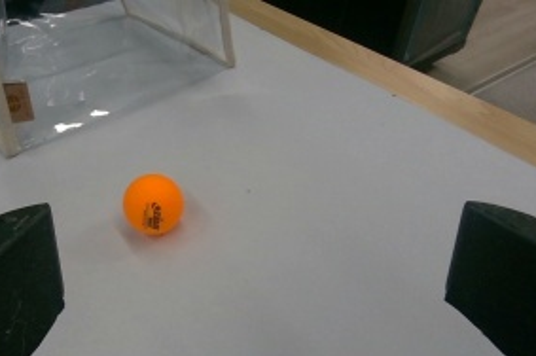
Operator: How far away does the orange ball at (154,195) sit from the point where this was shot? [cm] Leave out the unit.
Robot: 25.9
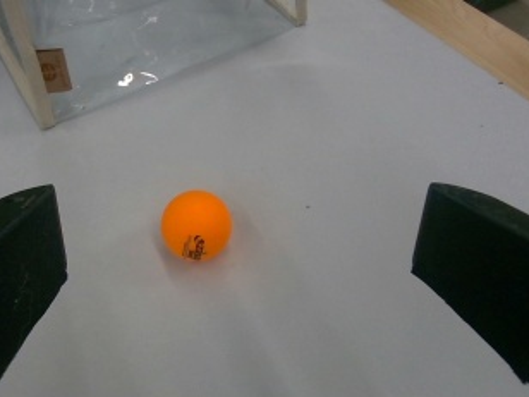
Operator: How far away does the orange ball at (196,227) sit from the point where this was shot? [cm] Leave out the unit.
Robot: 19.6
